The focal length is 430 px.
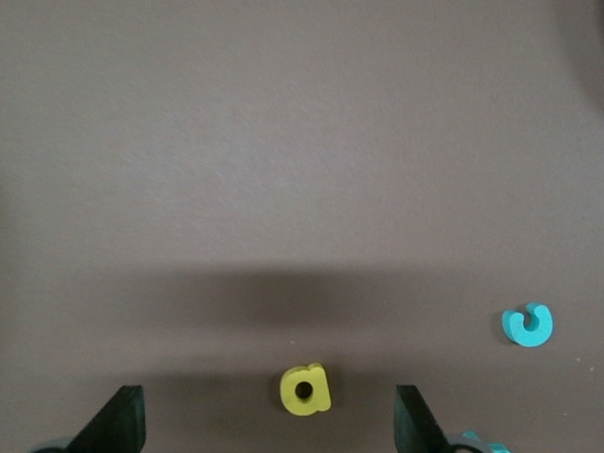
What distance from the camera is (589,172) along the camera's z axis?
24.0cm

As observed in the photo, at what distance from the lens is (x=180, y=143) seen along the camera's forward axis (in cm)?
22.2

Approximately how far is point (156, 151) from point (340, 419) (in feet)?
0.57

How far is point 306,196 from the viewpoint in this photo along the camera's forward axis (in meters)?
0.23

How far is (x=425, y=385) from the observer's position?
0.763ft

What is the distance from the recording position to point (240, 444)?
22.4cm

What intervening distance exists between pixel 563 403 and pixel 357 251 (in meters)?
0.15

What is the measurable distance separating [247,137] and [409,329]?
136mm

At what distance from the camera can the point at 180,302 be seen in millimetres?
222

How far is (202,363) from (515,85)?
0.751 ft

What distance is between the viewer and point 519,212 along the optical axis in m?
0.24

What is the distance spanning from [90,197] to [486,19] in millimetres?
234

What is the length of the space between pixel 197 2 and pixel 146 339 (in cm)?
17.9

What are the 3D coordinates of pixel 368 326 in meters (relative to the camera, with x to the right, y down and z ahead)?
(0.036, 0.054, 0.230)

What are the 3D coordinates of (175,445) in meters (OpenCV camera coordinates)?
(-0.067, 0.117, 0.222)

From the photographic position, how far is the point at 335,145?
0.751 ft

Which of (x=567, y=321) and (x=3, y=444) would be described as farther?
(x=567, y=321)

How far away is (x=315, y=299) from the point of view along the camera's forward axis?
22.8 cm

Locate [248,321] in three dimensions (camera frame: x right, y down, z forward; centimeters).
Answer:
(-2.9, 5.1, 22.5)
